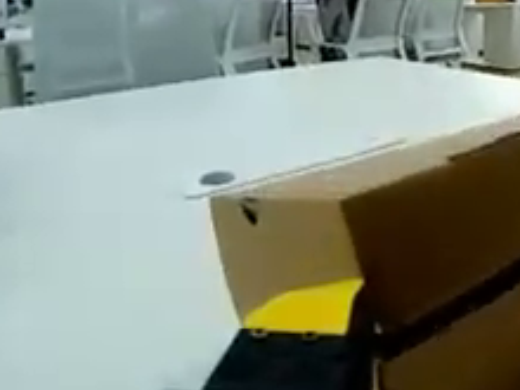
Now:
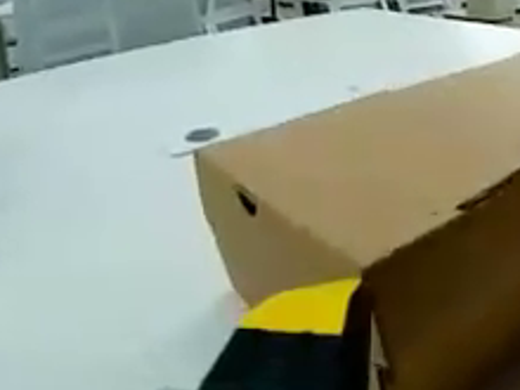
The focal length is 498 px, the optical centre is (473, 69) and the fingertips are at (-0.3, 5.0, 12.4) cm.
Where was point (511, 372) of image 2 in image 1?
out of view
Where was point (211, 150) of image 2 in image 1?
[225, 191]
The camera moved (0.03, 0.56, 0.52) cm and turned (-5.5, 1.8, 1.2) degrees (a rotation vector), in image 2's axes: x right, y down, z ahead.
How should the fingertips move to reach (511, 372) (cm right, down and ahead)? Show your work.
Match in image 1: out of view, so can't triangulate
Depth ≈ 20.4 cm
Right of the camera ≈ 1.8 cm
Down from the camera ≈ 14.4 cm
Offset = (right, down, depth) − fingertips = (1.8, 14.4, 20.4) − (-0.3, 5.0, 12.4) = (2.1, 9.4, 8.0) cm
Between the fingers? no
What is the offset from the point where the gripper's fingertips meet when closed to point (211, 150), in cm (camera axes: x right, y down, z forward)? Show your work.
Match in image 1: (225, 191)
Lens distortion: too large to triangulate
Depth ≈ 21.7 cm
Right of the camera ≈ -12.8 cm
Down from the camera ≈ 3.9 cm
Offset = (right, down, depth) − fingertips = (-12.8, 3.9, 21.7) − (-0.3, 5.0, 12.4) = (-12.5, -1.1, 9.3) cm
Between the fingers? no
